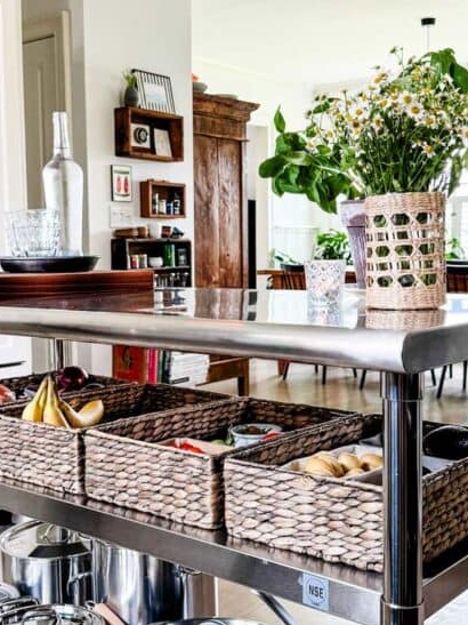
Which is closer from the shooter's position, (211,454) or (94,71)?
(211,454)

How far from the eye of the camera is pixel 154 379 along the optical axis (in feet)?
13.3

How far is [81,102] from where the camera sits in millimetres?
4625

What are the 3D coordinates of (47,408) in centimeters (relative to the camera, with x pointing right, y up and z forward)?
(-34, -18, 149)

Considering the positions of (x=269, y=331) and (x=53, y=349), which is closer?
(x=269, y=331)

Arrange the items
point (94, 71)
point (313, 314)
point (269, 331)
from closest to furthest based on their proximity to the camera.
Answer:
point (269, 331)
point (313, 314)
point (94, 71)

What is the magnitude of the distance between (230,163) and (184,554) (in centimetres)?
514

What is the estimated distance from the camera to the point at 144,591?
1710mm

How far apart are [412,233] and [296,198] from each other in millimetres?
8644

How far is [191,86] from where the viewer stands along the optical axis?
17.4 ft

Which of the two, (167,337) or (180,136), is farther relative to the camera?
(180,136)

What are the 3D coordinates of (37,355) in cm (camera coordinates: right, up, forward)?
(-112, -25, 459)

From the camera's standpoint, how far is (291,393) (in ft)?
19.0

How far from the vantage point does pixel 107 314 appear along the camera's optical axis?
1113 millimetres

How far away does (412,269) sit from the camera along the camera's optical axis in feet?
3.58

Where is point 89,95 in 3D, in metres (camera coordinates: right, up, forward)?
(-0.83, 1.26, 4.64)

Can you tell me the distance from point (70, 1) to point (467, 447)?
163 inches

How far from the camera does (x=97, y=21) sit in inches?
184

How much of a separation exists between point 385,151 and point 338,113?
94mm

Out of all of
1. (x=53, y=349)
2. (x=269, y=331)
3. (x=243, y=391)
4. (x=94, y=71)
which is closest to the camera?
(x=269, y=331)

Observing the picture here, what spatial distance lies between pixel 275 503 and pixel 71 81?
4.05 metres

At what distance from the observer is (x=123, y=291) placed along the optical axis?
1.46m

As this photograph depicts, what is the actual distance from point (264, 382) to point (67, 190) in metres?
4.91
